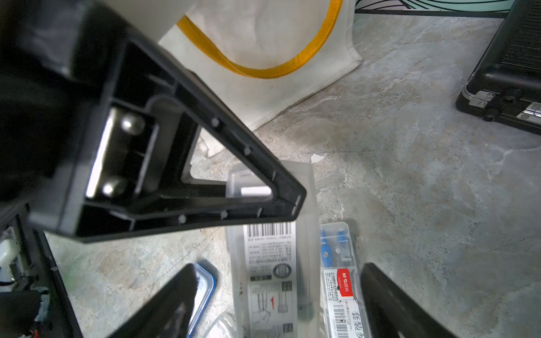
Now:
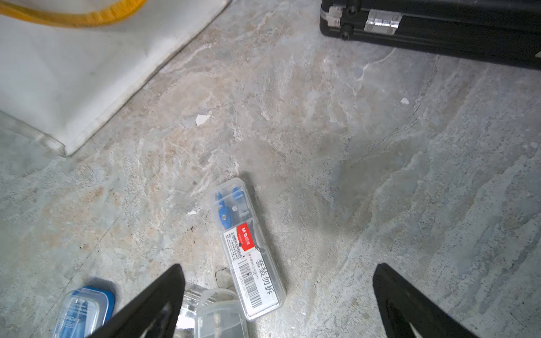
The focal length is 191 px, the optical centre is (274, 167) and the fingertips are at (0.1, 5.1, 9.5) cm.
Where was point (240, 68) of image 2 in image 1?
[360, 122]
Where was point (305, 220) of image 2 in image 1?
[408, 292]
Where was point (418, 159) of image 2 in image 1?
out of view
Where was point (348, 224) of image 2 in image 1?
[463, 319]
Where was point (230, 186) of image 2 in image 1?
[336, 228]
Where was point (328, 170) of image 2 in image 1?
[443, 248]
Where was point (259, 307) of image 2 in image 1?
out of view
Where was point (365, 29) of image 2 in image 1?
[519, 117]
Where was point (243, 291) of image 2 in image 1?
[334, 335]
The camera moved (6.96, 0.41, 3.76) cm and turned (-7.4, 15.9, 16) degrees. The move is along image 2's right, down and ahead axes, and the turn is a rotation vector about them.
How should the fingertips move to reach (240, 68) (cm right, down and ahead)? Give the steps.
Same point in image 1: (360, 122)
Lens distortion: small
With the camera's turn undone = (360, 122) rotated by (7.4, -15.9, -16) degrees = (287, 85)
Parallax in x = 287 - 240 = 47 px
Pixels from centre = 287 - 274 = 13 px
Depth = (focal length * move right - pixels from centre * move ahead) / parallax = (191 * 6.96 - 13 * 3.76) / 47 = (1329.36 - 48.88) / 47 = 1280.48 / 47 = 27.2 cm
Right of the camera ~ -5.0 cm
Down from the camera ~ -13.2 cm
From the fingertips = (right, down, depth) - fingertips = (-5.0, -13.2, 27.2) - (0.1, 5.1, 9.5) = (-5.1, -18.3, 17.7) cm
Between the fingers? no
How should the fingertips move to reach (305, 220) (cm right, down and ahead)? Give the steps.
Same point in image 1: (408, 292)
Lens distortion: small
With the camera's turn undone = (408, 292) rotated by (7.4, -15.9, -16) degrees = (355, 219)
Parallax in x = 355 - 305 = 50 px
Pixels from centre = 355 - 274 = 81 px
Depth = (focal length * move right - pixels from centre * move ahead) / parallax = (191 * 6.96 - 81 * 3.76) / 50 = (1329.36 - 304.56) / 50 = 1024.8 / 50 = 20.5 cm
Right of the camera ~ 3.3 cm
Down from the camera ~ 5.4 cm
From the fingertips = (right, down, depth) - fingertips = (3.3, 5.4, 20.5) - (0.1, 5.1, 9.5) = (3.2, 0.3, 11.0) cm
Between the fingers? no
